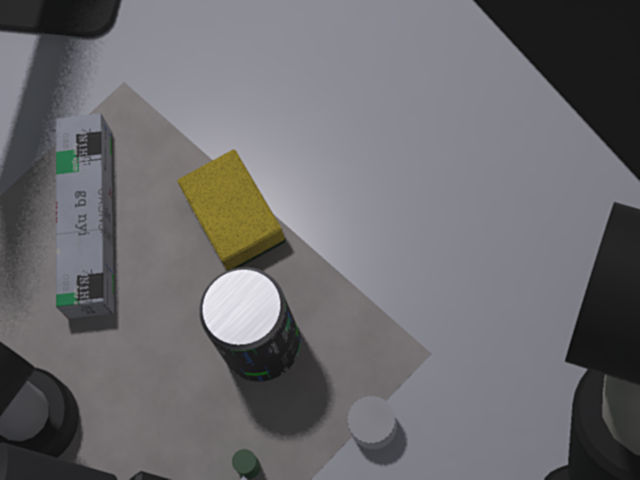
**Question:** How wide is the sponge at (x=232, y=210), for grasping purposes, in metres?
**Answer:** Roughly 0.064 m

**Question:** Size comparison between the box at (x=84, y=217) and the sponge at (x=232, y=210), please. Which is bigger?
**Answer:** The box

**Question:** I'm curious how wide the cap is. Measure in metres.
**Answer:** Roughly 0.041 m

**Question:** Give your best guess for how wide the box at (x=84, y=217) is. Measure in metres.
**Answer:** Roughly 0.052 m

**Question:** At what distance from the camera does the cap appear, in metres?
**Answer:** Roughly 1.071 m

